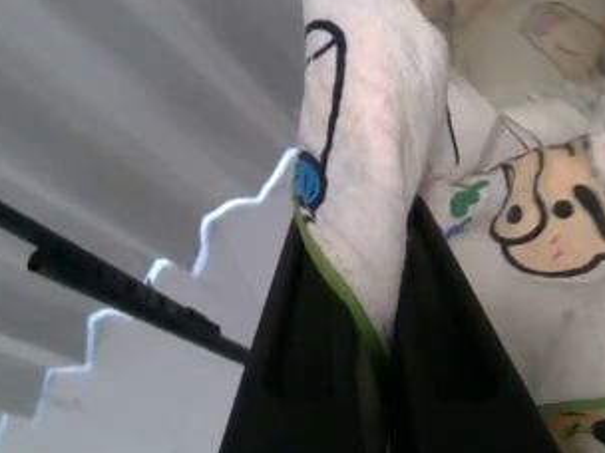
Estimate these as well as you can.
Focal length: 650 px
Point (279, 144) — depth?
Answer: About 4.9 ft.
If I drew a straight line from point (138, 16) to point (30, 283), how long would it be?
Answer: Best guess: 2.1 ft.
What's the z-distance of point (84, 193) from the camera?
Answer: Maybe 4.3 ft.
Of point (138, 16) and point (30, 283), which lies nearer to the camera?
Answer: The nearer one is point (138, 16).
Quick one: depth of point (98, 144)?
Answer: Roughly 4.2 ft from the viewpoint.
